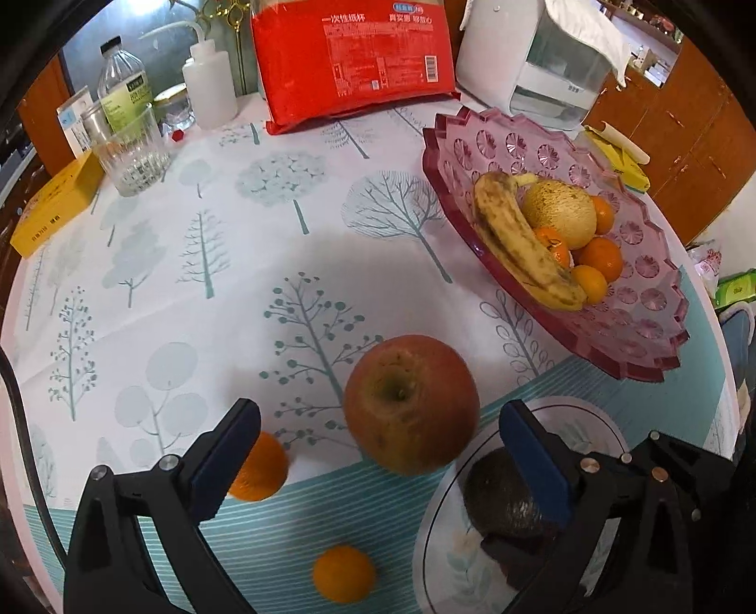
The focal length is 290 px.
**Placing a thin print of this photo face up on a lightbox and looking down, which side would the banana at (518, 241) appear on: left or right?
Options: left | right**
right

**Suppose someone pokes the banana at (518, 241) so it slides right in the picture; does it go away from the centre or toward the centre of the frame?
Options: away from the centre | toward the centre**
away from the centre

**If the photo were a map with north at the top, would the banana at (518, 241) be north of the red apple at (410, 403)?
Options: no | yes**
yes

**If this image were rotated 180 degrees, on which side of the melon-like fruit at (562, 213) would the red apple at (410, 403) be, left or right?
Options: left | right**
right

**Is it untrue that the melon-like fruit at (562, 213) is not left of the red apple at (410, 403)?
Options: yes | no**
no

